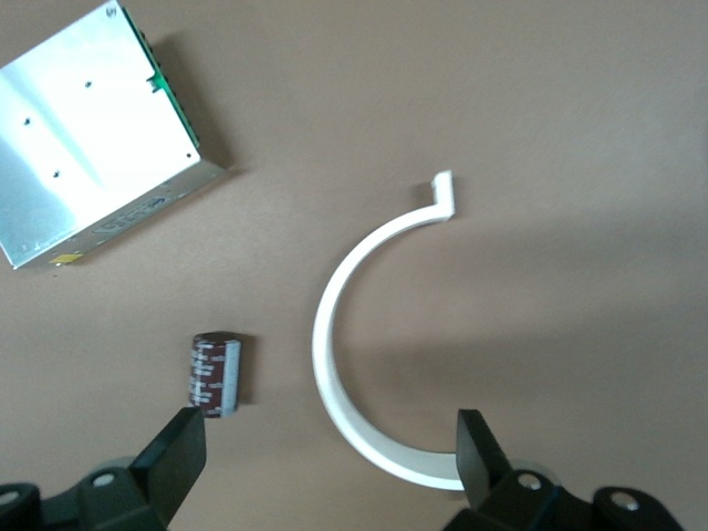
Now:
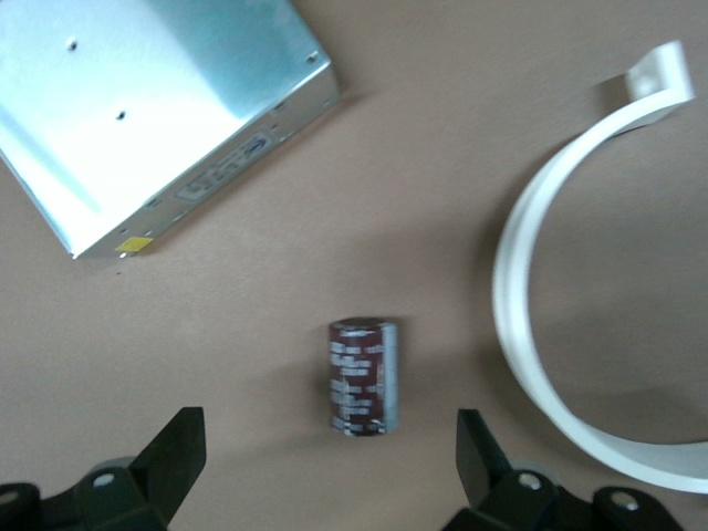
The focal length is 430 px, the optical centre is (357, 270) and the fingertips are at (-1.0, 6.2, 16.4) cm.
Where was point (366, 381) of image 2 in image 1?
[209, 380]
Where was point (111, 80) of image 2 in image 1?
[52, 148]
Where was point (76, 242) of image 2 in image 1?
[17, 258]
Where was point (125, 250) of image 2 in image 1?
[59, 261]
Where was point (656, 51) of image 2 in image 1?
[437, 175]
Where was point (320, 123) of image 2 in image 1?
[210, 186]
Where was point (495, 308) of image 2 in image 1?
[313, 340]
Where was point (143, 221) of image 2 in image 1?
[69, 246]
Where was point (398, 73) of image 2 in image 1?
[272, 157]
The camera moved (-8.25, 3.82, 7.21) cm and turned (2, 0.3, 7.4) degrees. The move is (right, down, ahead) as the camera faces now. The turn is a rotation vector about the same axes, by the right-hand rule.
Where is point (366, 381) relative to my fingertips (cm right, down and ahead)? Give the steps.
Same point in image 1: (209, 380)
Lens distortion: small
Without the rotation = (209, 380) rotated by (-2, -0.3, -7.4) degrees = (222, 415)
Disparity in x = 222 - 366 = -144 px
Pixels from centre = 222 - 357 = -135 px
Depth = (focal length · move right - pixels from centre · move ahead) / disparity = (430 · (-8.25) - (-135) · 7.21) / (-144) = (-3547.5 - (-973.35)) / (-144) = -2574.15 / (-144) = 17.9 cm
Right of the camera = (x - centre x) · depth / focal length = (366 - 357) · 17.9 / 430 = 0.4 cm
Down from the camera = (y - centre y) · depth / focal length = (381 - 270) · 17.9 / 430 = 4.6 cm
Offset = (right, down, depth) - fingertips = (0.4, 4.6, 17.9) - (-1.0, 6.2, 16.4) = (1.4, -1.6, 1.5) cm
Between the fingers? no
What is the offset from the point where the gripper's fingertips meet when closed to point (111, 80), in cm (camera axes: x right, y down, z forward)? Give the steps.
Same point in image 1: (52, 148)
Lens distortion: small
Without the rotation = (52, 148) rotated by (-2, -0.3, -7.4) degrees = (39, 204)
Disparity in y = 204 - 80 = 124 px
Pixels from centre = 204 - 270 = -66 px
Depth = (focal length · move down - pixels from centre · move ahead) / disparity = (430 · 3.82 - (-66) · 7.21) / 124 = (1642.6 - (-475.86)) / 124 = 2118.46 / 124 = 17.1 cm
Right of the camera ≈ -9.9 cm
Down from the camera ≈ -7.7 cm
Offset = (right, down, depth) - fingertips = (-9.9, -7.7, 17.1) - (-1.0, 6.2, 16.4) = (-8.9, -13.9, 0.7) cm
Between the fingers? no
